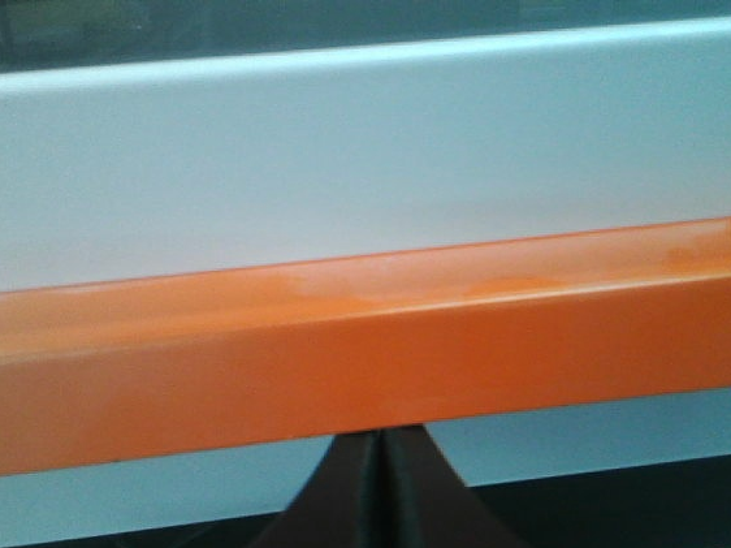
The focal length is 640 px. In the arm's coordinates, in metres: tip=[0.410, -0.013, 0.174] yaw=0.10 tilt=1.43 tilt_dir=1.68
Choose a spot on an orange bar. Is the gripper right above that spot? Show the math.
Orange bar: pixel (107, 371)
Going straight down, the gripper lands at: (379, 440)
Offset right in the picture: about -0.045 m
Offset up in the picture: about -0.004 m
Picture right, in the arm's axes = (cos(yaw), sin(yaw)) = (cos(0.10), sin(0.10)) = (0.995, 0.100)
Picture up, in the arm's axes = (-sin(yaw), cos(yaw)) = (-0.100, 0.995)
Move = offset right * picture right + offset up * picture up = -0.045 * (0.995, 0.100) + (-0.004) * (-0.100, 0.995) = (-0.044, -0.008) m
Goal = tip + move = (0.410, -0.013) + (-0.044, -0.008) = (0.366, -0.021) m
Distance to move = sqrt((-0.044)^2 + (-0.008)^2) = 0.045 m
Lined up (within 0.02 m)? 0.045 >= 0.02, so no
